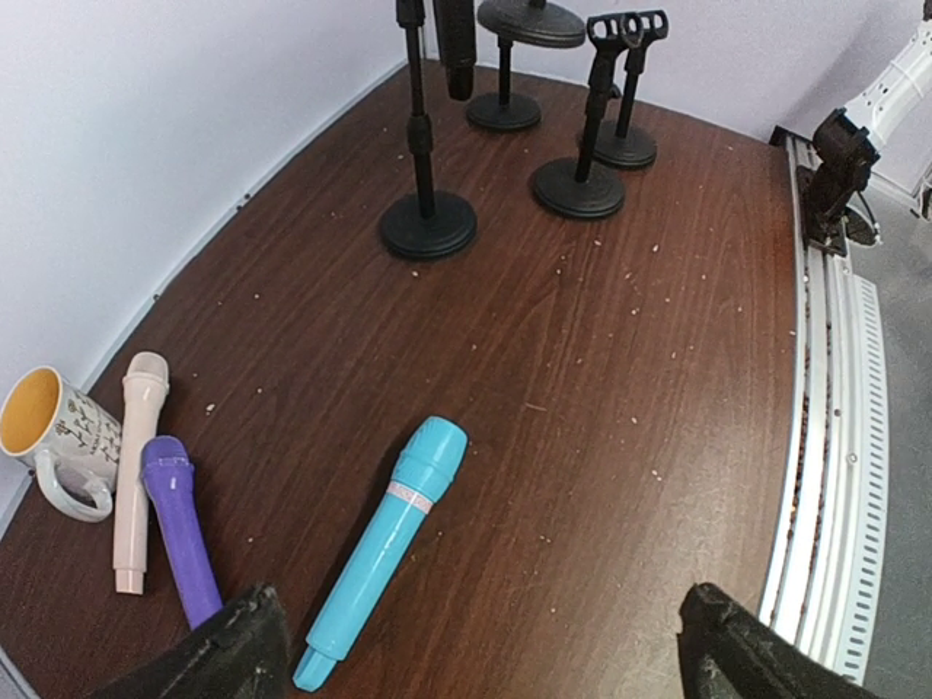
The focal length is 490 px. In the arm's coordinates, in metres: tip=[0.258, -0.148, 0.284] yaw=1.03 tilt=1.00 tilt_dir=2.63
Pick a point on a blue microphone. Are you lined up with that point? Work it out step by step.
Blue microphone: pixel (431, 457)
Spot straight below the gripper: (495, 637)
Offset right in the image ≈ -0.047 m
Offset up in the image ≈ 0.130 m
Image right, in the arm's axes = (cos(yaw), sin(yaw)) = (cos(1.03), sin(1.03)) = (0.515, 0.857)
Image up, in the arm's axes = (-sin(yaw), cos(yaw)) = (-0.857, 0.515)
Move = offset right × image right + offset up × image up = -0.047 × (0.515, 0.857) + 0.130 × (-0.857, 0.515) = (-0.136, 0.027) m
New position = tip + move = (0.258, -0.148) + (-0.136, 0.027) = (0.122, -0.121) m
Distance to move = √((-0.136)² + 0.027²) = 0.139 m
Lined up (within 0.02 m)? 0.139 ≥ 0.02, so no
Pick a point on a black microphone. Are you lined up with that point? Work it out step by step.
Black microphone: pixel (457, 21)
Spot straight below the gripper: (495, 637)
Offset right in the image ≈ -0.022 m
Offset up in the image ≈ 0.396 m
Image right, in the arm's axes = (cos(yaw), sin(yaw)) = (cos(1.03), sin(1.03)) = (0.515, 0.857)
Image up, in the arm's axes = (-sin(yaw), cos(yaw)) = (-0.857, 0.515)
Move = offset right × image right + offset up × image up = -0.022 × (0.515, 0.857) + 0.396 × (-0.857, 0.515) = (-0.351, 0.185) m
New position = tip + move = (0.258, -0.148) + (-0.351, 0.185) = (-0.093, 0.037) m
Distance to move = √((-0.351)² + 0.185²) = 0.397 m
Lined up (within 0.02 m)? 0.397 ≥ 0.02, so no
